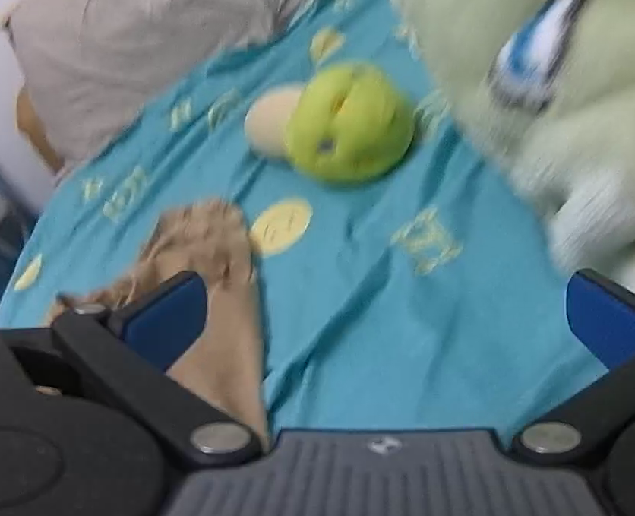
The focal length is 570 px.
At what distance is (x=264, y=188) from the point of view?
0.61 m

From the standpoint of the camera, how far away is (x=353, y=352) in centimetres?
38.6

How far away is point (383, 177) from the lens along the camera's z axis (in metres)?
0.53

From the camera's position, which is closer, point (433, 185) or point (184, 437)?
point (184, 437)

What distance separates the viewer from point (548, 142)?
0.24 metres

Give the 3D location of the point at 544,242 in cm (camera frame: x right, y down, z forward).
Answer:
(15.7, -0.7, 37.0)

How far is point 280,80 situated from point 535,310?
575mm

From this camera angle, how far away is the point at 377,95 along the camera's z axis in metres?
0.51

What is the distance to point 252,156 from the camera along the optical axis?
2.132 feet

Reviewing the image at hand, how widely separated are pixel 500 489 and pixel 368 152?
0.48m

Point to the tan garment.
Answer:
(210,277)

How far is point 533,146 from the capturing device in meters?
0.26

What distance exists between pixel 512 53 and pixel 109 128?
0.95m

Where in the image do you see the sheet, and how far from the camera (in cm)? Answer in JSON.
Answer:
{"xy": [378, 277], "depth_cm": 42.0}

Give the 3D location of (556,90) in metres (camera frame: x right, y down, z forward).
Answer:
(0.111, -0.075, 0.236)

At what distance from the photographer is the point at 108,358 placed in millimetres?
77

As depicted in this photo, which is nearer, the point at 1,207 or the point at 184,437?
the point at 184,437

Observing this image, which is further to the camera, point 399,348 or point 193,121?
point 193,121

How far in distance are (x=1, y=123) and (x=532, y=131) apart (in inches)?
53.46
